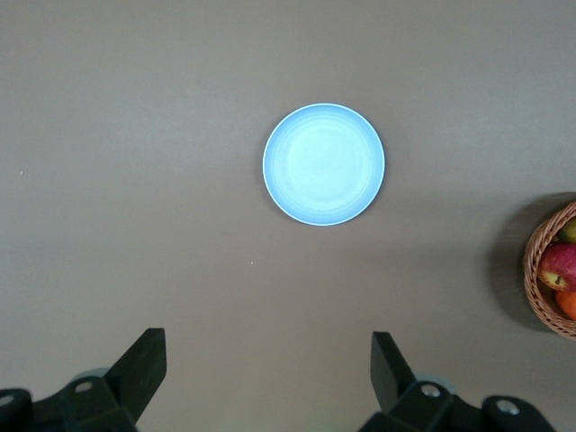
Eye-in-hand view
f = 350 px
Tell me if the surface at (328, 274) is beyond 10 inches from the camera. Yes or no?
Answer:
yes
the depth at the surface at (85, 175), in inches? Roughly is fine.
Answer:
25
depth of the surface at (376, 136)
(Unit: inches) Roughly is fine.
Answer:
22
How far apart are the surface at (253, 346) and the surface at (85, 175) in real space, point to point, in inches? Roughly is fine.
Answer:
17
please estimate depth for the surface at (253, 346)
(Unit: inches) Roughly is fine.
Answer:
26
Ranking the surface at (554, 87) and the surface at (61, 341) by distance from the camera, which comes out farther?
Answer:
surface at (61, 341)
